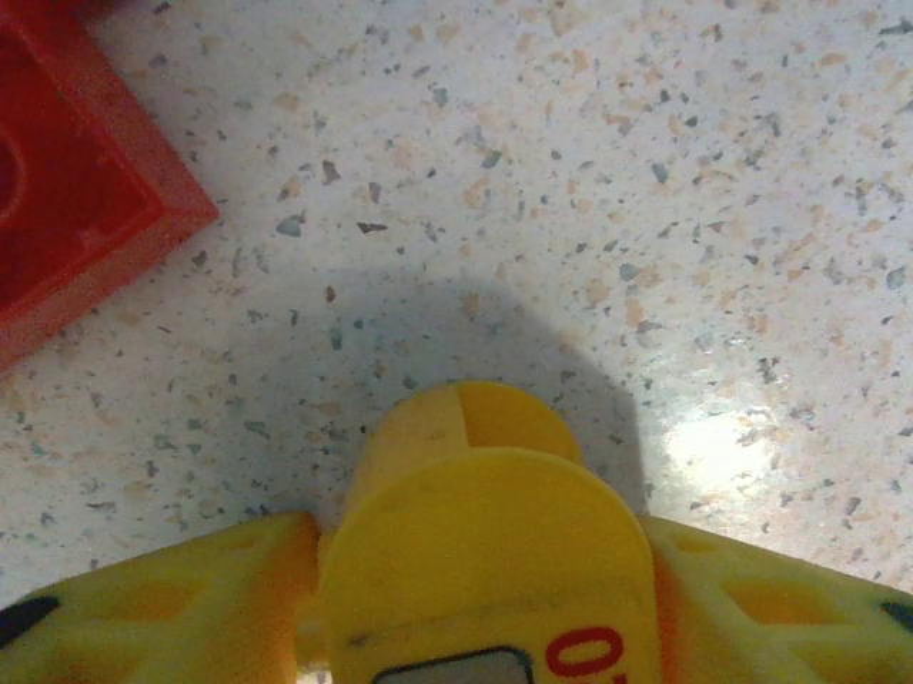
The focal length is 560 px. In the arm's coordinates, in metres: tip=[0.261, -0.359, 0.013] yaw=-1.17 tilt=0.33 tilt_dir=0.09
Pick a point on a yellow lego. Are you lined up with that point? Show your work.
Yellow lego: pixel (478, 456)
Spot straight below the gripper: (463, 544)
Error right in the image: about -0.002 m
Error up in the image: about 0.027 m
Image right, in the arm's axes = (cos(yaw), sin(yaw)) = (cos(-1.17), sin(-1.17)) = (0.390, -0.921)
Image up, in the arm's axes = (-sin(yaw), cos(yaw)) = (0.921, 0.390)
Move = error right * image right + error up * image up = -0.002 * (0.390, -0.921) + 0.027 * (0.921, 0.390) = (0.024, 0.012) m
New position = tip + move = (0.261, -0.359) + (0.024, 0.012) = (0.285, -0.347) m
Distance to move = sqrt(0.024^2 + 0.012^2) = 0.027 m
Lined up (within 0.02 m)? 0.027 >= 0.02, so no
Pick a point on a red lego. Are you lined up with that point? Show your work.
Red lego: pixel (72, 171)
Spot straight below the gripper: (463, 544)
Error right in the image: about -0.045 m
Error up in the image: about 0.057 m
Image right, in the arm's axes = (cos(yaw), sin(yaw)) = (cos(-1.17), sin(-1.17)) = (0.390, -0.921)
Image up, in the arm's axes = (-sin(yaw), cos(yaw)) = (0.921, 0.390)
Move = error right * image right + error up * image up = -0.045 * (0.390, -0.921) + 0.057 * (0.921, 0.390) = (0.035, 0.064) m
New position = tip + move = (0.261, -0.359) + (0.035, 0.064) = (0.296, -0.295) m
Distance to move = sqrt(0.035^2 + 0.064^2) = 0.073 m
Lined up (within 0.02 m)? 0.073 >= 0.02, so no
